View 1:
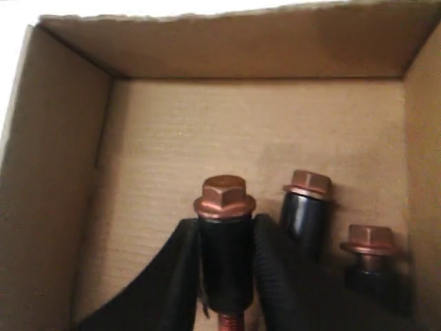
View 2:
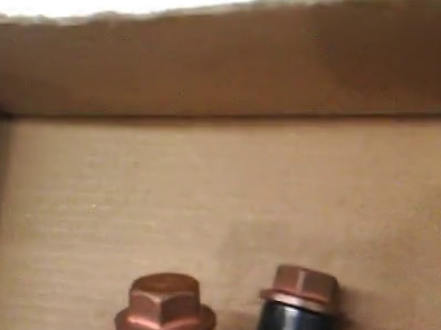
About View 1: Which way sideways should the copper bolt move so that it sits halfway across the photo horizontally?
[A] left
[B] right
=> [A]
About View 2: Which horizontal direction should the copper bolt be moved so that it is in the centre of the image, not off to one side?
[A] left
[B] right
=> [A]
